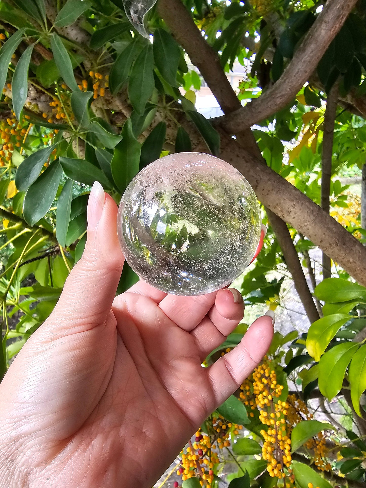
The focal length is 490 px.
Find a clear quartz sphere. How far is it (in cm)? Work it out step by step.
Location: (189, 223)
Edge pixels: (122, 250), (255, 197)
Size in pixels = sqrt((255 - 122)^2 + (250 - 197)^2) = 143 px
Physical size: about 6.7 cm
Distance from the camera = focal length * physical size / size in pixels = 490 * 6.7 / 143 = 23.0 cm
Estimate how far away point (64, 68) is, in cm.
28.5
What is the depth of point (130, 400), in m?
0.289
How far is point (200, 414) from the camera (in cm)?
31.9
